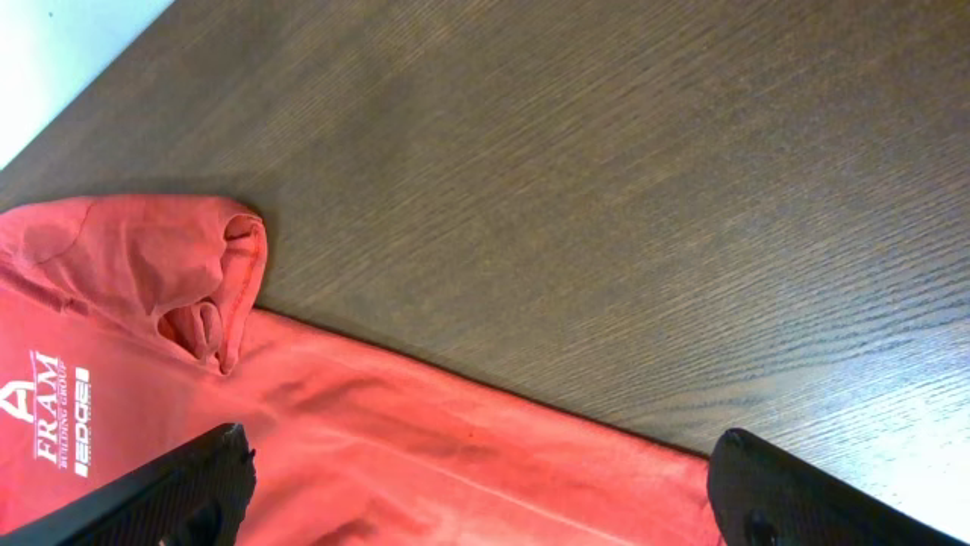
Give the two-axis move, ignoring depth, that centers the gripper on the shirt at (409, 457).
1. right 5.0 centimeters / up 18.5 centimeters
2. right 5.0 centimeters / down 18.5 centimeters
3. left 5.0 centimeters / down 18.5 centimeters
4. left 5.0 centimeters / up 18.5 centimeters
3
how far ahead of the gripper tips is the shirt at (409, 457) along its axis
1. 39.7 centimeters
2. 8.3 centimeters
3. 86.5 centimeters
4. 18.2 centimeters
4
